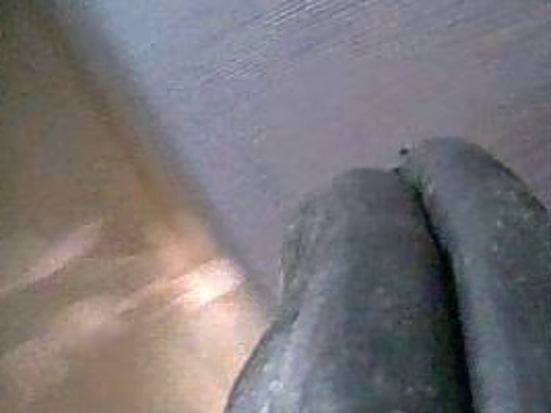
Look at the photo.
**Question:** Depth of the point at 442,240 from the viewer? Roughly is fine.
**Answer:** 3 inches.

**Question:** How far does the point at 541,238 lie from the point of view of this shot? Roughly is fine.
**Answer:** 3 inches.

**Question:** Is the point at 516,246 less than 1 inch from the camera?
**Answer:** no

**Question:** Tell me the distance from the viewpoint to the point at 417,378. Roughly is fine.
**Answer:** Around 2 inches.

